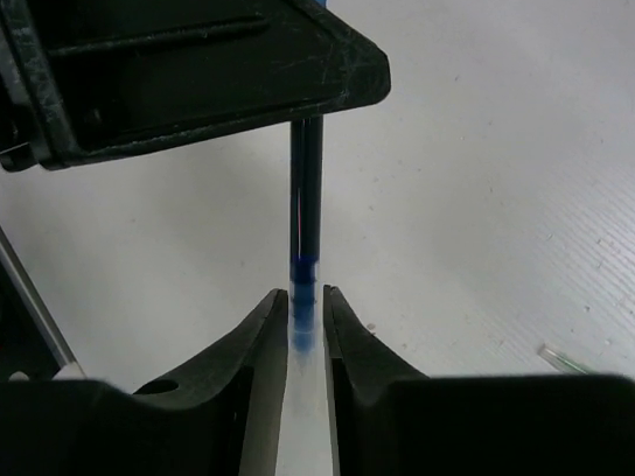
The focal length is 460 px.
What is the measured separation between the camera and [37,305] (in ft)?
1.353

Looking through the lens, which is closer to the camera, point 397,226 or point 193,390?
point 193,390

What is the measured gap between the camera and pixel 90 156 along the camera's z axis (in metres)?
0.102

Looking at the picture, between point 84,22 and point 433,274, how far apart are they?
0.235 meters

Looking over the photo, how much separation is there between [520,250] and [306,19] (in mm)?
212

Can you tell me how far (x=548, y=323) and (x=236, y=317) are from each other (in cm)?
20.6

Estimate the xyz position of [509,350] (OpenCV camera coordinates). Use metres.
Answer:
(0.112, 0.066, 0.266)

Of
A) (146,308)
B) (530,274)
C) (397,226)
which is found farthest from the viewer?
(146,308)

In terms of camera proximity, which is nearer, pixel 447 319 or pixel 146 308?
pixel 447 319

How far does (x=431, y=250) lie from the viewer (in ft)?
0.957

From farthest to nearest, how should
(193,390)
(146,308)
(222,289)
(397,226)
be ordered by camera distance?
(146,308) → (222,289) → (397,226) → (193,390)

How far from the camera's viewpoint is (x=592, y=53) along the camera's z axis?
273mm

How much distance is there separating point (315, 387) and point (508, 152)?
195 millimetres

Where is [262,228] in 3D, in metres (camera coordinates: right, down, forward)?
(-0.041, -0.007, 0.340)

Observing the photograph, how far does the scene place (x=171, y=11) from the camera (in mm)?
105

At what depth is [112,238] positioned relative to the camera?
393 mm

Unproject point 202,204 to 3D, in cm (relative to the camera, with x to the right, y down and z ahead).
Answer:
(-9.0, -2.6, 36.3)

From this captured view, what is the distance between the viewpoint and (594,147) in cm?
26.5

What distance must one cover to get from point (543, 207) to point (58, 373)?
1.291 feet

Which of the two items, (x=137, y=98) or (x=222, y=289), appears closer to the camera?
(x=137, y=98)

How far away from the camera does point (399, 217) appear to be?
30.3 cm

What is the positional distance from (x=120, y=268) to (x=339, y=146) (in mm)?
209

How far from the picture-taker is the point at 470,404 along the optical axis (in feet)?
0.105
